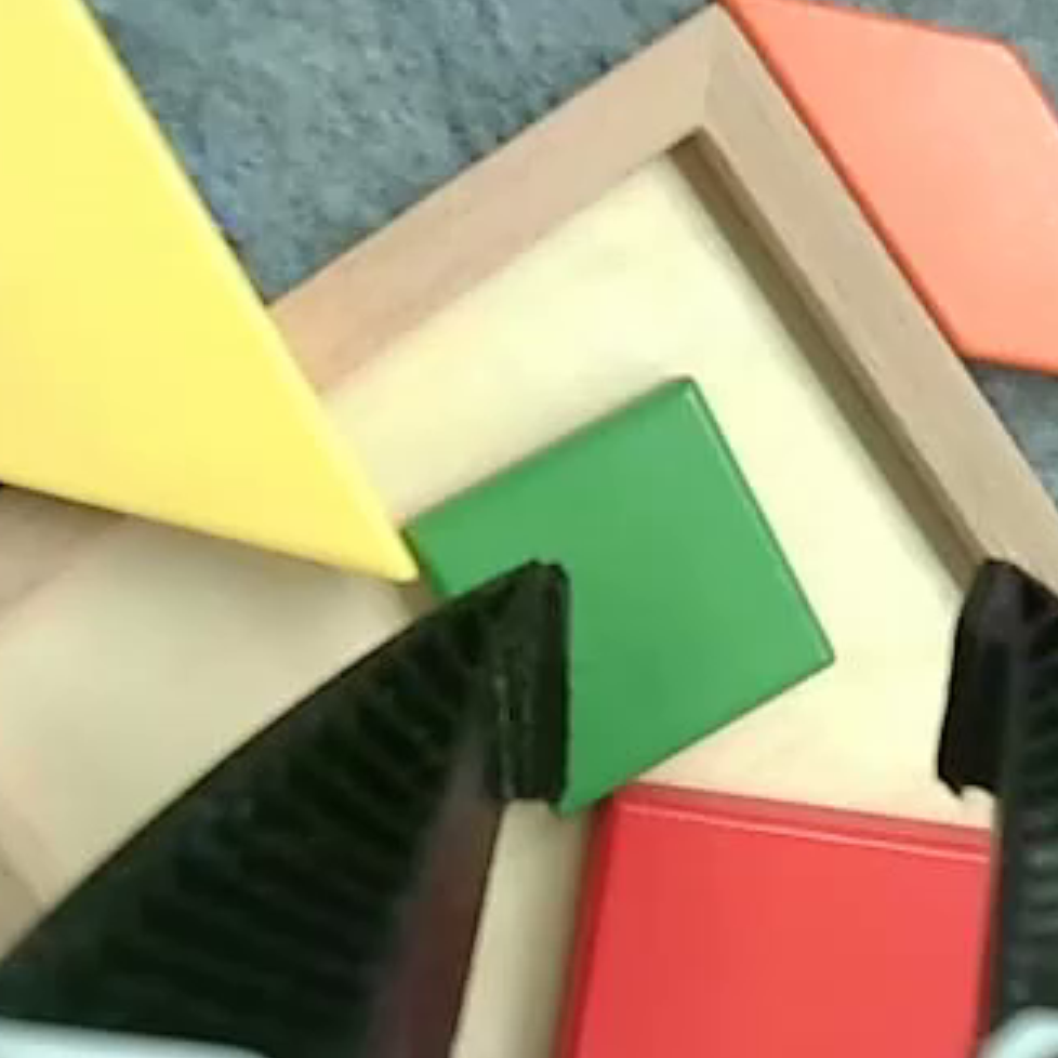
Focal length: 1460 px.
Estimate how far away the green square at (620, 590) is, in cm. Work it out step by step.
Actual span ≈ 3.5 cm
Edge pixels: (543, 450), (701, 737)
Apparent span = sqrt((701 - 543)^2 + (737 - 450)^2) = 328 px
Depth = focal length * actual span / apparent span = 1460 * 3.5 / 328 = 15.6 cm
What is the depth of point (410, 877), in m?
0.089
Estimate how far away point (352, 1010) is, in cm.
7.8
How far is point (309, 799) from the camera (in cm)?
9.4
